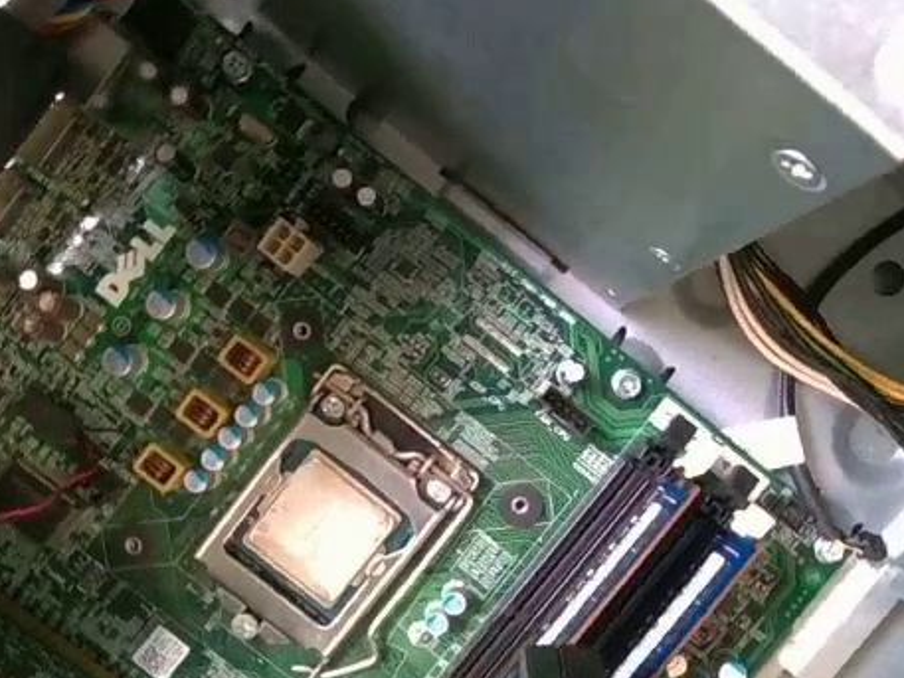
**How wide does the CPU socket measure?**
50 millimetres

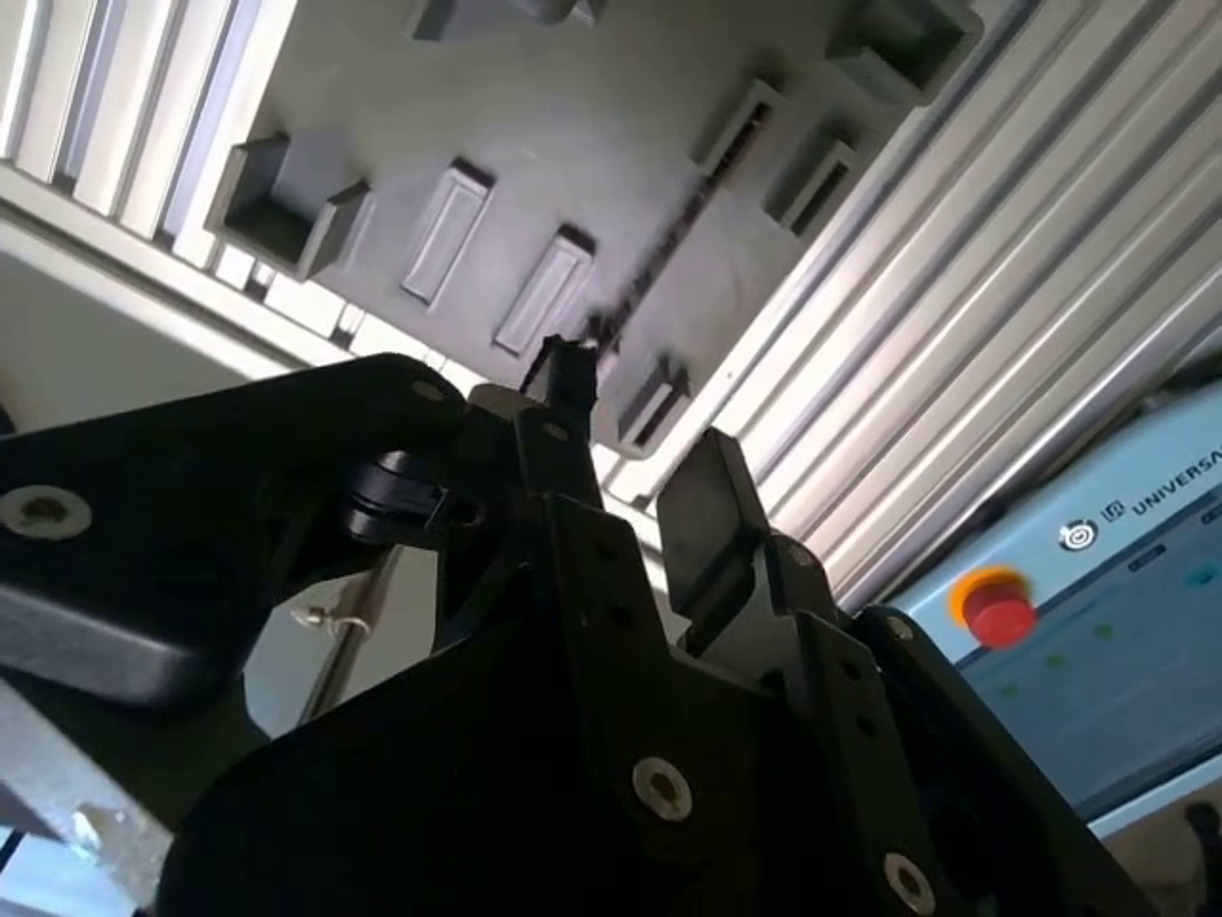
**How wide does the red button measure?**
28 millimetres

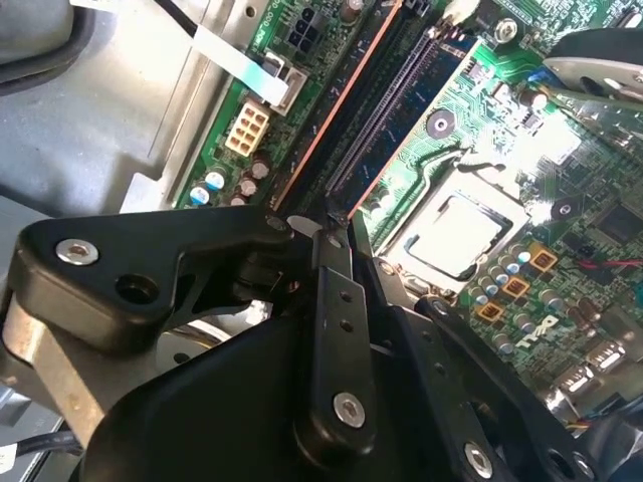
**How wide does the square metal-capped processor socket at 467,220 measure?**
55 millimetres

